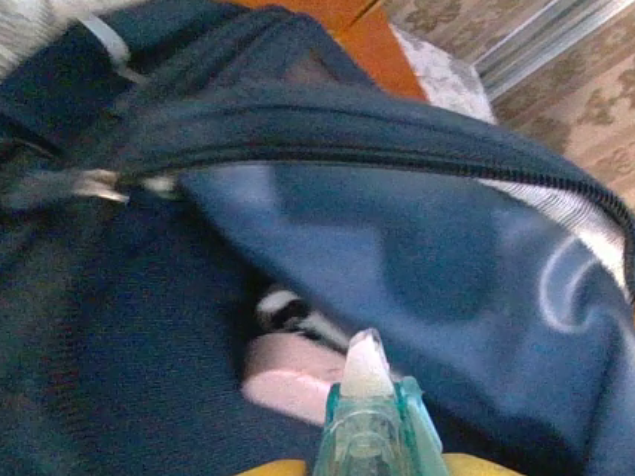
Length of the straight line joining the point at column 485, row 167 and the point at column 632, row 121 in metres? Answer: 0.594m.
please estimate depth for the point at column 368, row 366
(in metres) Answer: 0.089m.
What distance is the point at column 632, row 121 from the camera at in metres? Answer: 0.634m.
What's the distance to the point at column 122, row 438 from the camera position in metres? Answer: 0.147m.
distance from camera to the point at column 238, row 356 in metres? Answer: 0.188m.
